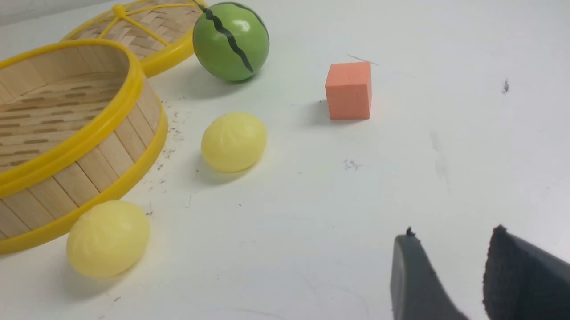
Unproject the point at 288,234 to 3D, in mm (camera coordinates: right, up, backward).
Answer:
(-4, -47, -280)

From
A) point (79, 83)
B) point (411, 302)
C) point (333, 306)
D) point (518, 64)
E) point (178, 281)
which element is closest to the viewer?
point (411, 302)

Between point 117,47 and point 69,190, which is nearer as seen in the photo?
point 69,190

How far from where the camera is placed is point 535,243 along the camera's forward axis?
0.789 ft

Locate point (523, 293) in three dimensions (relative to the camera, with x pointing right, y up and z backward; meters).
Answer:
(0.050, -0.028, -0.089)

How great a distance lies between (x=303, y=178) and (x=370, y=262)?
0.091 meters

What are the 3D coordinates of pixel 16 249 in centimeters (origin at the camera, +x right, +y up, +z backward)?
(-22.2, -6.6, -32.4)

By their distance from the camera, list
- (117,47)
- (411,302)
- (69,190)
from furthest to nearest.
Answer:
1. (117,47)
2. (69,190)
3. (411,302)

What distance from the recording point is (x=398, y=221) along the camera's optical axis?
268mm

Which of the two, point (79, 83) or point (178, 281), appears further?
point (79, 83)

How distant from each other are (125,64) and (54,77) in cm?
12.4

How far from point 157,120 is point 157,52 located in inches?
5.42

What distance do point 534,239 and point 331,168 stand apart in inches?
5.59

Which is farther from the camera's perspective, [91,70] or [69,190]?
[91,70]

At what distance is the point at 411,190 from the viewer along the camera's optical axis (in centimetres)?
28.4

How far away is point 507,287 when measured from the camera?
0.316 ft

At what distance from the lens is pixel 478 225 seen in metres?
0.254

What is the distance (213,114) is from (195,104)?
0.107 feet

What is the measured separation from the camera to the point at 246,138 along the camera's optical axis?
316 mm

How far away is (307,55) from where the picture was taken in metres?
0.447

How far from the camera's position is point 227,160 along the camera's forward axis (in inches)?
12.60

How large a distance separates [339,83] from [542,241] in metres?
0.183

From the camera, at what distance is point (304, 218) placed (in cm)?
28.7
